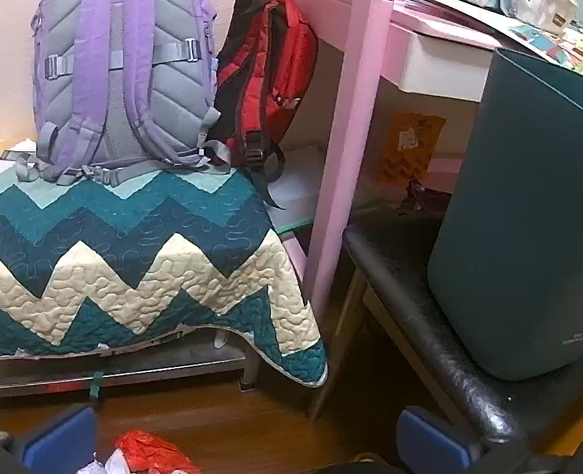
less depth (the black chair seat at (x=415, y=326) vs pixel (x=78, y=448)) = Pixel (x=78, y=448)
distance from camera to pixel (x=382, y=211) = 1048 mm
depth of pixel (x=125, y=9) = 725 mm
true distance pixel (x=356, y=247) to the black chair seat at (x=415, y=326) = 148 mm
